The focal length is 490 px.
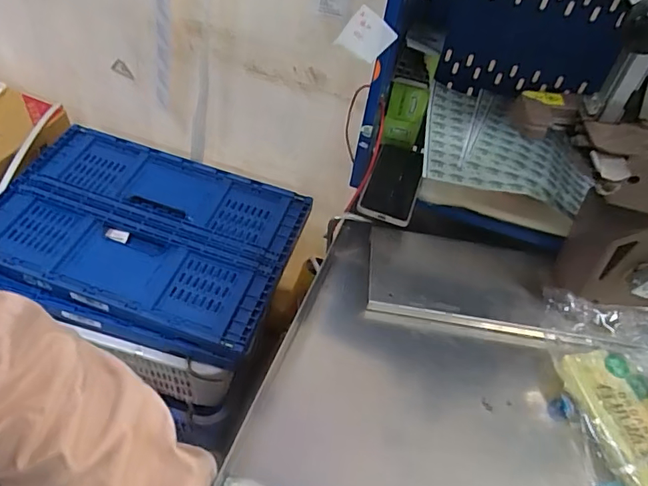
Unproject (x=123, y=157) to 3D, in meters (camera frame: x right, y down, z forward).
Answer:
(-0.446, -0.189, 1.071)

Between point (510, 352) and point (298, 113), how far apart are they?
59.6 centimetres

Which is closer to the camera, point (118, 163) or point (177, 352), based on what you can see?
point (177, 352)

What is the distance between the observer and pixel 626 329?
2.150 ft

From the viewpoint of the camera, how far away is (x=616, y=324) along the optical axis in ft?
2.133

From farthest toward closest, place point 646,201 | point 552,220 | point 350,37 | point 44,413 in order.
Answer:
1. point 552,220
2. point 350,37
3. point 646,201
4. point 44,413

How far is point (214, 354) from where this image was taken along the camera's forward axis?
85.6 cm

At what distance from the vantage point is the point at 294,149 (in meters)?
1.064

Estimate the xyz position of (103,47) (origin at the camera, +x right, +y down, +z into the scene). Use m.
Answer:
(-0.456, -0.405, 0.995)

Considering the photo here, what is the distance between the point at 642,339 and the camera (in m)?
0.653

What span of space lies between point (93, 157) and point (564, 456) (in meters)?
1.016

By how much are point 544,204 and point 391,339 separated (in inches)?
11.14

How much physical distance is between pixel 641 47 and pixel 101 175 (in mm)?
976

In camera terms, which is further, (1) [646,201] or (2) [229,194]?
(2) [229,194]

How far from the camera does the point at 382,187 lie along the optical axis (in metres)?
0.915

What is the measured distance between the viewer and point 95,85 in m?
1.072

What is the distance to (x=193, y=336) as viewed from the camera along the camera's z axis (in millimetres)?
836

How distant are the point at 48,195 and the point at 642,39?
0.992 metres

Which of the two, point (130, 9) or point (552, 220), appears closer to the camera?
point (552, 220)

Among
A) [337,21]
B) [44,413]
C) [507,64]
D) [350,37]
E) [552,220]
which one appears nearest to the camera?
[44,413]

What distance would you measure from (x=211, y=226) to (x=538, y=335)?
62.2 cm

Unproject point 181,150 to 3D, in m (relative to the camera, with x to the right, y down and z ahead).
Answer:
(-0.335, -0.216, 1.137)

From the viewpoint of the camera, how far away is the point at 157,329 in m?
0.853
